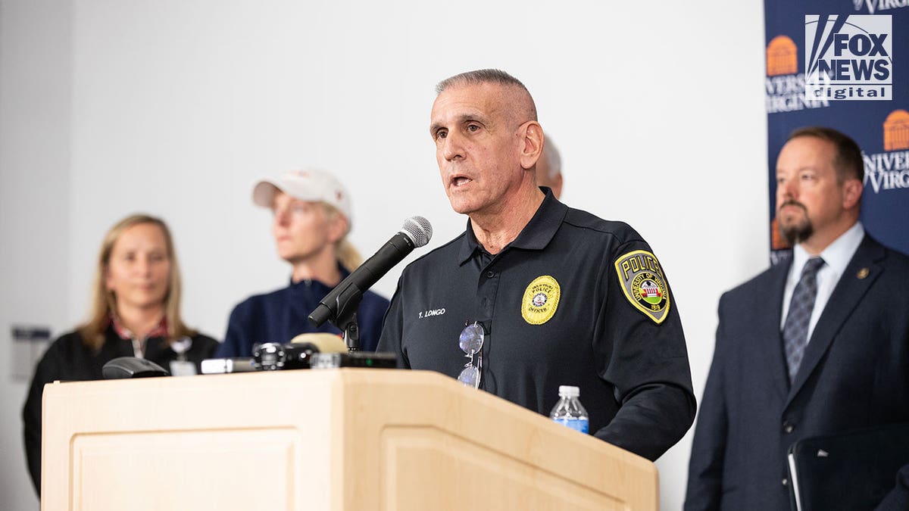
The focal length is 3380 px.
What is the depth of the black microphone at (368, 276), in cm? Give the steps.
Opposite edges: (315, 326), (428, 220)
True size across the view ≈ 21.4 cm
Apparent size = √((428 - 315)² + (326 - 220)²) = 155 px
Depth = focal length × true size / apparent size = 3380 × 21.4 / 155 = 466.7 cm
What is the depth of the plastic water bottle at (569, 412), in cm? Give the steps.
Opposite edges: (573, 386), (573, 429)
True size across the view ≈ 6.1 cm
Apparent size = 429 - 386 = 43 px
Depth = focal length × true size / apparent size = 3380 × 6.1 / 43 = 479.5 cm
